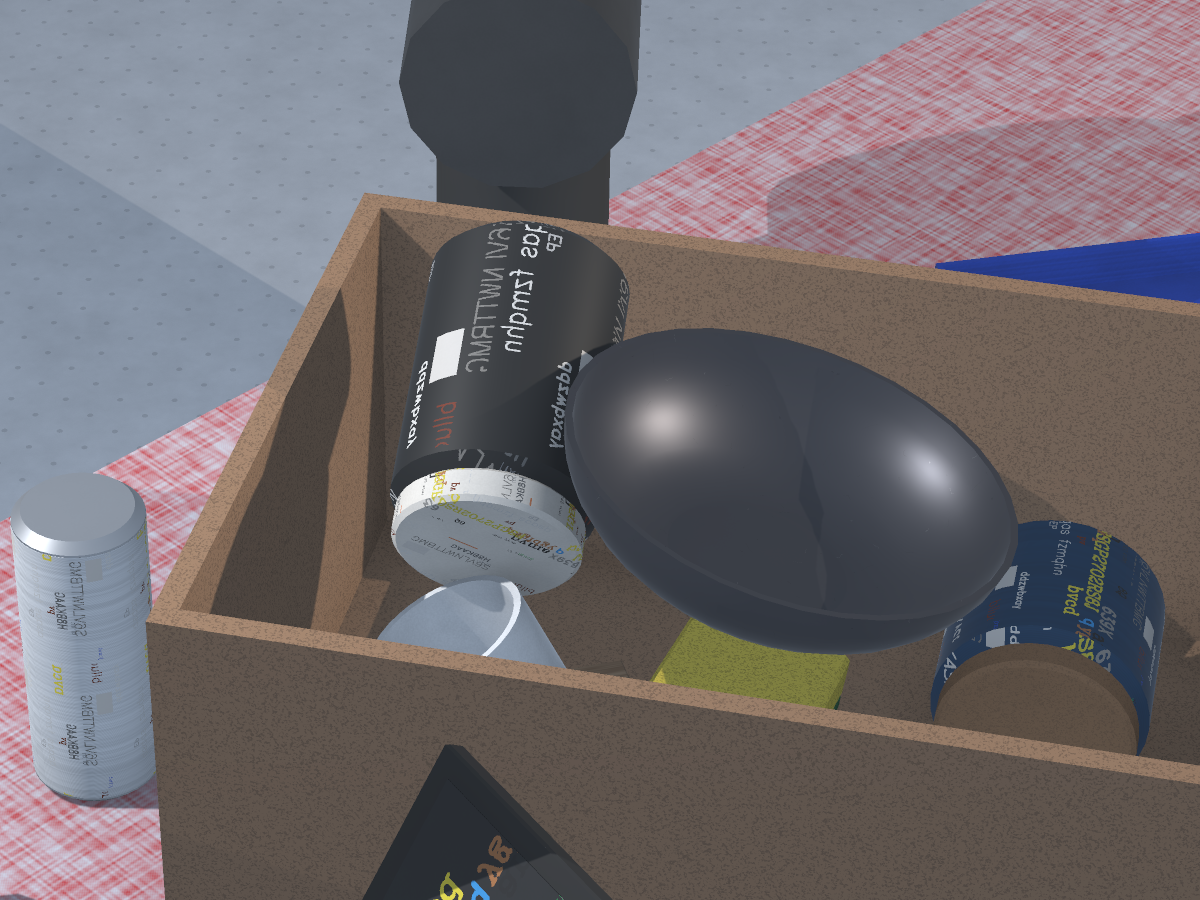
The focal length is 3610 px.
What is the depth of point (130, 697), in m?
1.450
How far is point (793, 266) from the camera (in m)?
1.504
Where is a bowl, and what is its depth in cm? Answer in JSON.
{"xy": [785, 491], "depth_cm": 144.3}
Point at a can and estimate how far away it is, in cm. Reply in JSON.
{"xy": [85, 633], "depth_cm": 142.2}
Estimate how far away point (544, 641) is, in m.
1.394
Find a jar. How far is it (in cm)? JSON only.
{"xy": [1058, 645], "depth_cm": 143.4}
